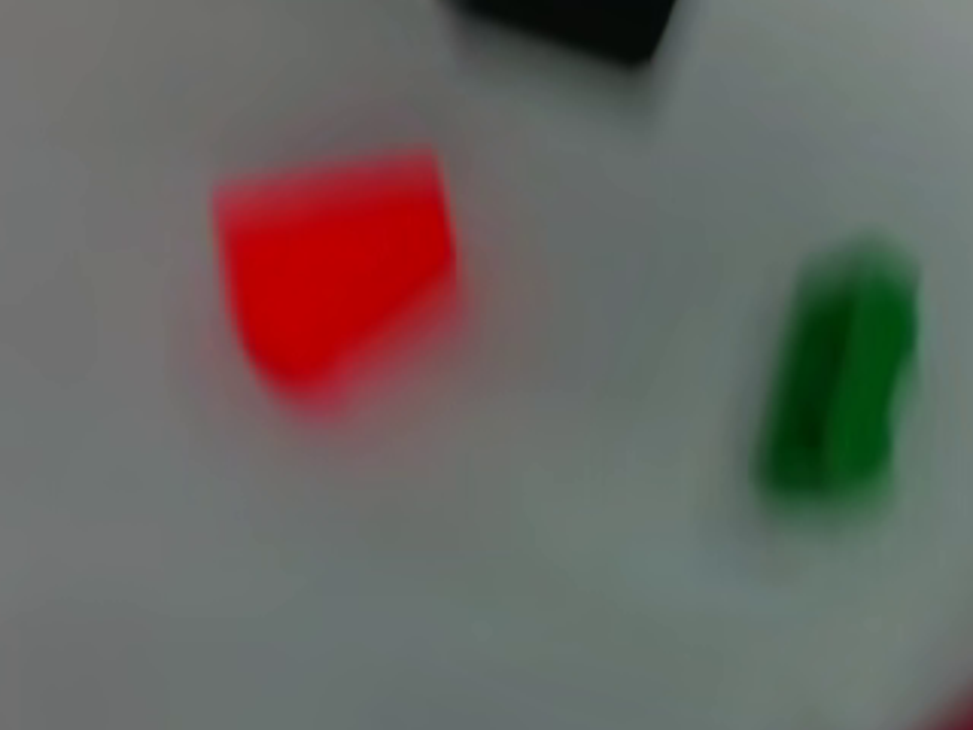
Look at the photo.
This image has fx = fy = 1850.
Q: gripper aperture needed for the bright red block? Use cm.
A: 3.2
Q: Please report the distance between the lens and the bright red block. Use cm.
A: 24.9
